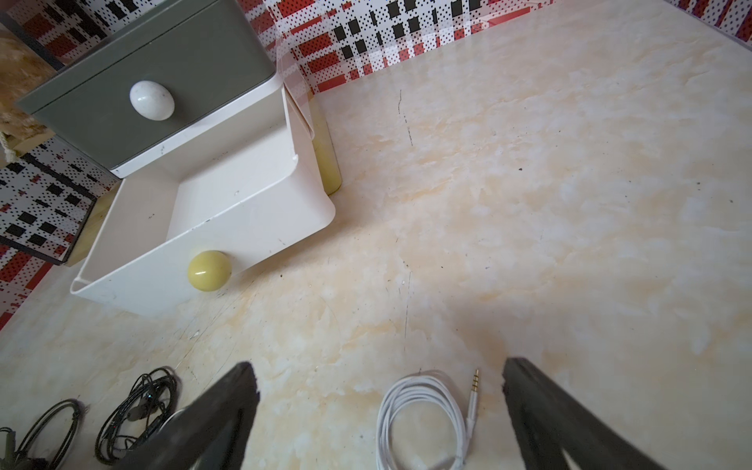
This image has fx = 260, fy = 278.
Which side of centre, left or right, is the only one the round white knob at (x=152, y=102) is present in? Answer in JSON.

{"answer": "left"}

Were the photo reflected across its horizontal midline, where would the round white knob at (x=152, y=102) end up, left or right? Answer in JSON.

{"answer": "left"}

